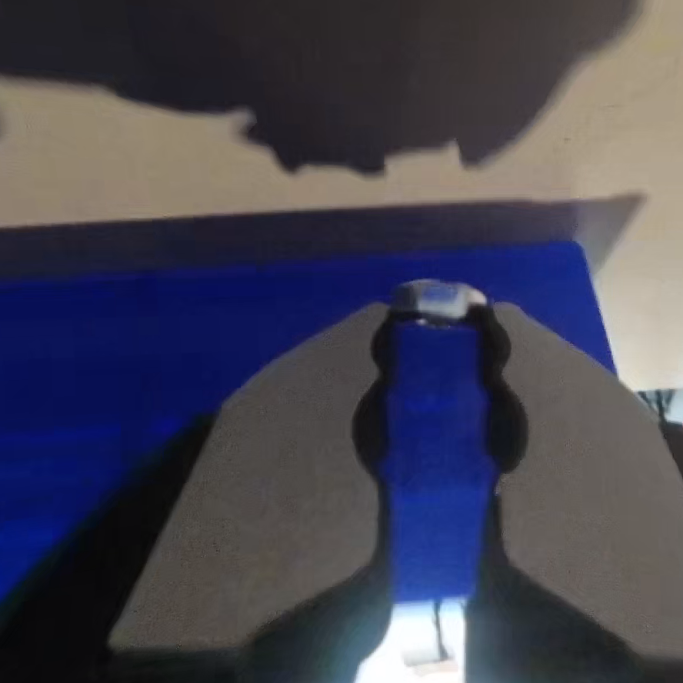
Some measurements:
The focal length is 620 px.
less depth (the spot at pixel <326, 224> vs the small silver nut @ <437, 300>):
the small silver nut @ <437, 300>
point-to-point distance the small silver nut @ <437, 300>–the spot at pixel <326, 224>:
6.0 cm
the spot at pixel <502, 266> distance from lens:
18.5 cm
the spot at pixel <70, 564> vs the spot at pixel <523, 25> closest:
the spot at pixel <70, 564>
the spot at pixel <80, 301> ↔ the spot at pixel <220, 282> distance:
4.1 cm
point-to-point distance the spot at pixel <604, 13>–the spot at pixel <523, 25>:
1.4 cm
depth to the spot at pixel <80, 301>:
19.9 cm
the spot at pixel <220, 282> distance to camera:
19.6 cm
